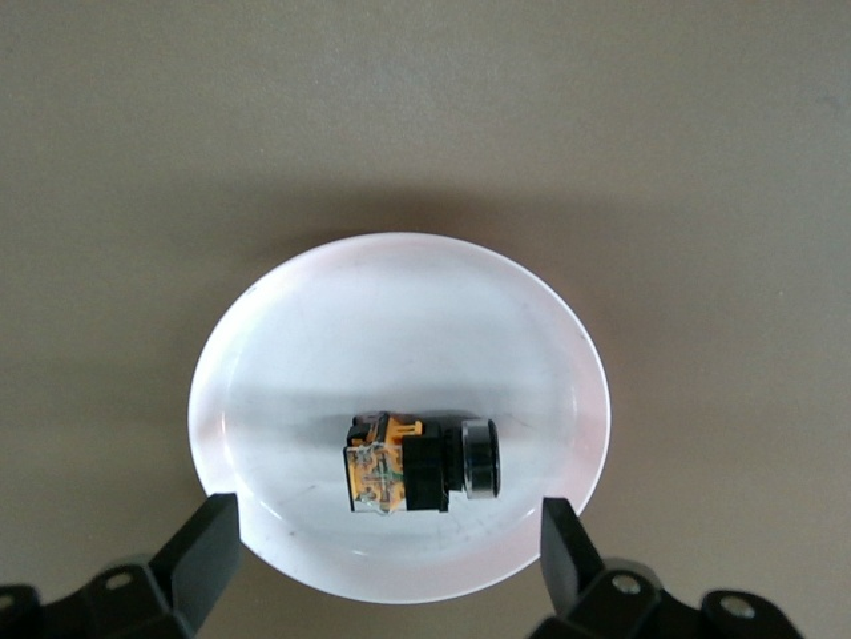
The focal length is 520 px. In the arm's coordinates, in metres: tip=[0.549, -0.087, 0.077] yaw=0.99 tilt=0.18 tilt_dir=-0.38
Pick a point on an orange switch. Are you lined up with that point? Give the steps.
Orange switch: at (415, 463)
Spot straight below the gripper: (397, 399)
Error right in the image ≈ 0.007 m
Error up in the image ≈ -0.016 m
Image right, in the arm's axes = (cos(yaw), sin(yaw)) = (cos(0.99), sin(0.99)) = (0.549, 0.836)
Image up, in the arm's axes = (-sin(yaw), cos(yaw)) = (-0.836, 0.549)
Move = error right * image right + error up * image up = 0.007 * (0.549, 0.836) + (-0.016) * (-0.836, 0.549) = (0.017, -0.003) m
Target = tip + move = (0.549, -0.087) + (0.017, -0.003) = (0.566, -0.090) m
Distance to move = sqrt(0.017^2 + (-0.003)^2) = 0.017 m
Lined up (within 0.02 m)? 0.017 < 0.02, so yes
